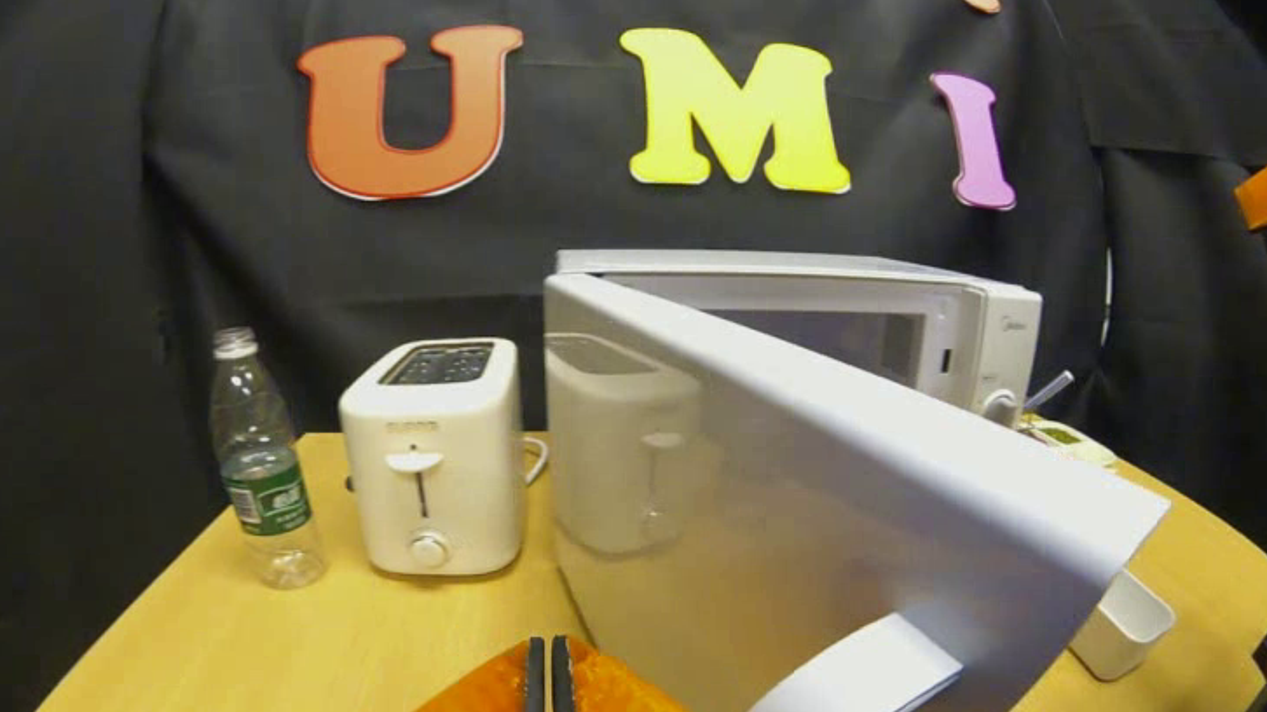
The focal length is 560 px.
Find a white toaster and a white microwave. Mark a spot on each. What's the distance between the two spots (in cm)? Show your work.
White toaster: at (426, 410), depth ≈ 35.0 cm
White microwave: at (931, 327), depth ≈ 35.6 cm
Difference in the image plane ≈ 37.4 cm
Depth difference = 35.6 - 35.0 = 0.6 cm
Straight-line distance = √(difference in the image plane² + depth difference²) = √(37.4² + 0.6²) = 37.4 cm
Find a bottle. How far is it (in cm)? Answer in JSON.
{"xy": [248, 410], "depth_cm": 33.1}
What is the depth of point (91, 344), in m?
0.507
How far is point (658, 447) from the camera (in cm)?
20.3
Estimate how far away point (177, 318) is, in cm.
63.5
